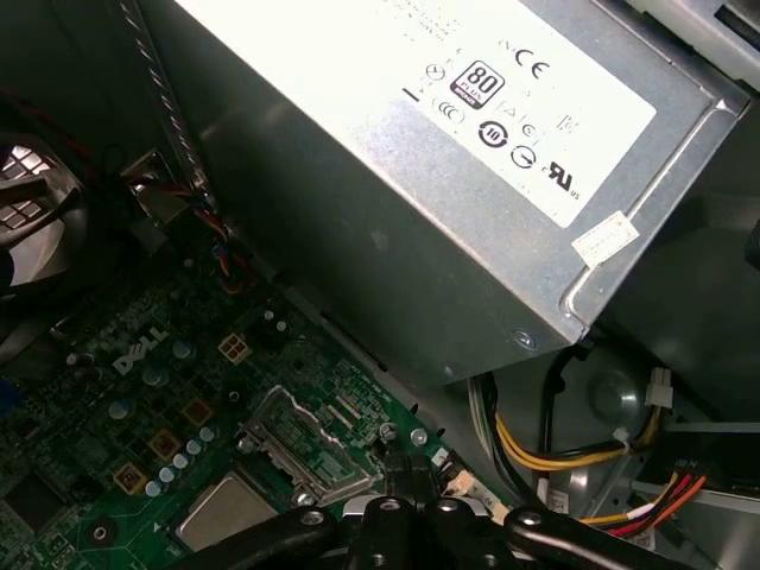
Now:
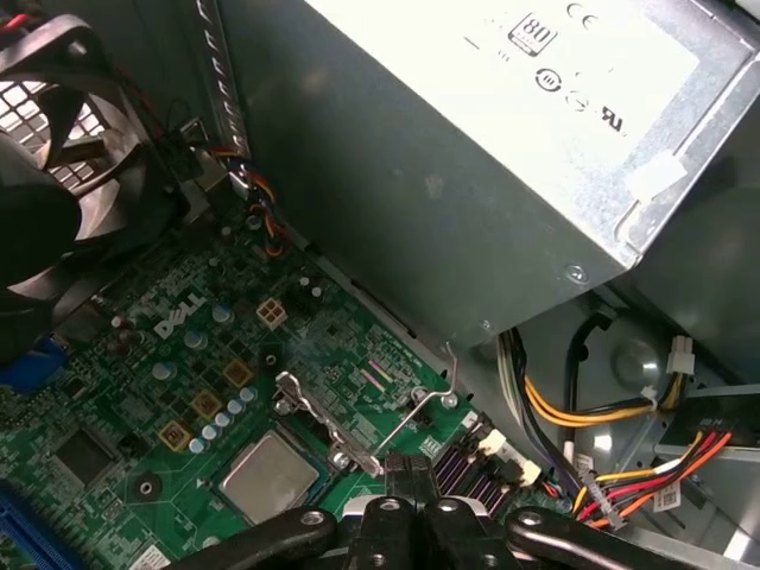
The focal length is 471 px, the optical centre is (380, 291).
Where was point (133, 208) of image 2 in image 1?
[78, 249]
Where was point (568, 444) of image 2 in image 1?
[542, 481]
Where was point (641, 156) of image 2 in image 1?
[591, 217]
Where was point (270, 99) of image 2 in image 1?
[219, 137]
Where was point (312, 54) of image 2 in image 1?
[248, 101]
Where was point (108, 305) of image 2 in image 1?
[65, 340]
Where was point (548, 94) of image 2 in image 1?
[492, 150]
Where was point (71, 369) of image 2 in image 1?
[24, 408]
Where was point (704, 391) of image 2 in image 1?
[683, 426]
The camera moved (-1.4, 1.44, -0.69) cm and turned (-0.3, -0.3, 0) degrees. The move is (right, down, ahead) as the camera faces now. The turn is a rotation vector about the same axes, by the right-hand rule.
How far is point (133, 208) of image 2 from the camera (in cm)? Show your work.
In image 1: (78, 249)
Lens distortion: small
Without the rotation = (78, 249) rotated by (0.3, 0.3, 0) degrees = (81, 247)
Parallax in x = 81 - 133 = -52 px
Pixels from centre = 81 - 380 = -299 px
Depth = (focal length * move right - pixels from centre * move ahead) / parallax = (471 * (-1.4) - (-299) * (-0.69)) / (-52) = (-659.4 - 206.31) / (-52) = -865.71 / (-52) = 16.6 cm
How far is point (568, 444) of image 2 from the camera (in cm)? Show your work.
In image 1: (542, 481)
Lens distortion: small
Without the rotation = (542, 481) rotated by (0.3, 0.3, 0) degrees = (544, 478)
Parallax in y = 478 - 444 = 34 px
Pixels from centre = 478 - 291 = 187 px
Depth = (focal length * move down - pixels from centre * move ahead) / parallax = (471 * 1.44 - 187 * (-0.69)) / 34 = (678.24 - (-129.03)) / 34 = 807.27 / 34 = 23.7 cm
